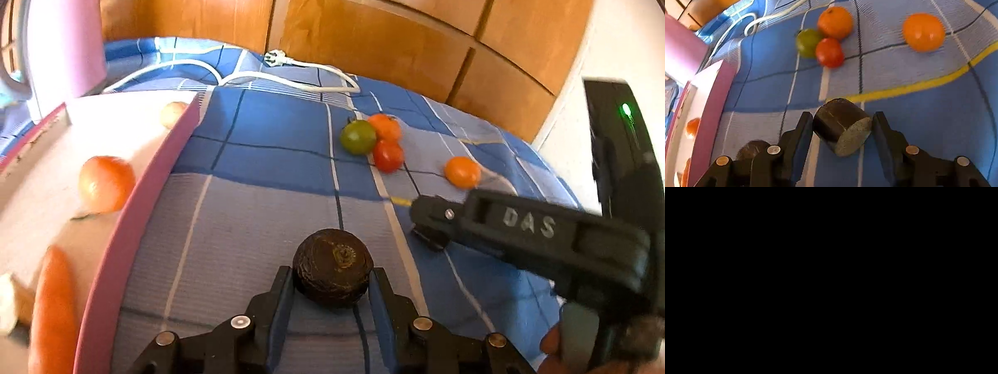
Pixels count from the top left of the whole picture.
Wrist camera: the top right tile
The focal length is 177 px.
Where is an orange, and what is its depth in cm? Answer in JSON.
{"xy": [924, 32], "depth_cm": 13.0}
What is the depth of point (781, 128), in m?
0.159
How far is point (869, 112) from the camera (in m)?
0.135
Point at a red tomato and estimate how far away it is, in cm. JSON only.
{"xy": [830, 52], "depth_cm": 16.6}
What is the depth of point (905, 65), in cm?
14.7
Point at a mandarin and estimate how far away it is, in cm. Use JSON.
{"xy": [835, 22], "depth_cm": 18.2}
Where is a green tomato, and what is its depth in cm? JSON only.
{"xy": [807, 42], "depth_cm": 18.4}
